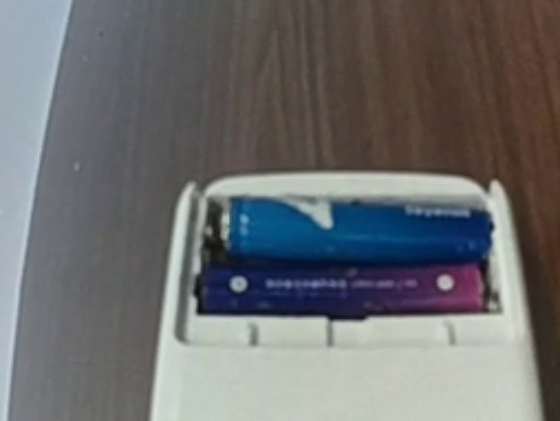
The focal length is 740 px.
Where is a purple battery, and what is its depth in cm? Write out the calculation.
Position in the image: (439, 289)
Opposite edges: (201, 293), (483, 291)
Apparent size = √((483 - 201)² + (293 - 291)²) = 282 px
Physical size ≈ 4.1 cm
Depth = focal length × physical size / apparent size = 740 × 4.1 / 282 = 10.8 cm
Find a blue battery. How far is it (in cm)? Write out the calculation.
Position in the image: (259, 230)
Opposite edges: (216, 228), (490, 236)
Apparent size = √((490 - 216)² + (236 - 228)²) = 274 px
Physical size ≈ 4.2 cm
Depth = focal length × physical size / apparent size = 740 × 4.2 / 274 = 11.3 cm
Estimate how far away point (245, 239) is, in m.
0.111
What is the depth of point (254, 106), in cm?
24.6
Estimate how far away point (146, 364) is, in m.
0.272
